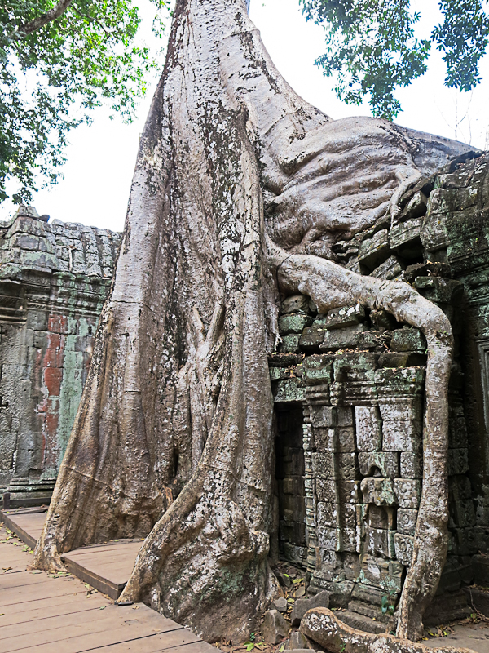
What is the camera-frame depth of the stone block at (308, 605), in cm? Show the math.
Edge pixels: (290, 617), (329, 593)
Real size across the view: about 25.5 cm
Size in pixels = sqrt((329 - 290)^2 + (617 - 593)^2) = 46 px
Focal length: about 520 px
Distance = focal length * real size / size in pixels = 520 * 25.5 / 46 = 288.3 cm
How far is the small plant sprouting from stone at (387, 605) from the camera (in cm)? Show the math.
Edge pixels: (385, 594), (384, 614)
Real size across the view: about 10.3 cm
Size in pixels = sqrt((385 - 384)^2 + (614 - 594)^2) = 20 px
Distance = focal length * real size / size in pixels = 520 * 10.3 / 20 = 267.8 cm
